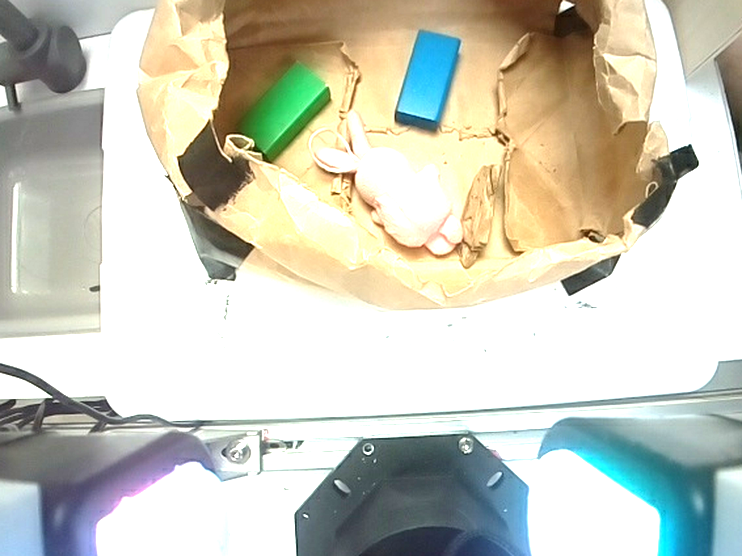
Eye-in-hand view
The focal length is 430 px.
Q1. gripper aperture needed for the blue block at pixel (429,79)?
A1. 30 millimeters

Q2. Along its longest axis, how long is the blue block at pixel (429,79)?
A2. 65 millimeters

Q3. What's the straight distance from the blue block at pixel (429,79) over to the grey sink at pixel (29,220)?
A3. 303 millimeters

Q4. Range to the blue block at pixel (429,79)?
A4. 279 millimeters

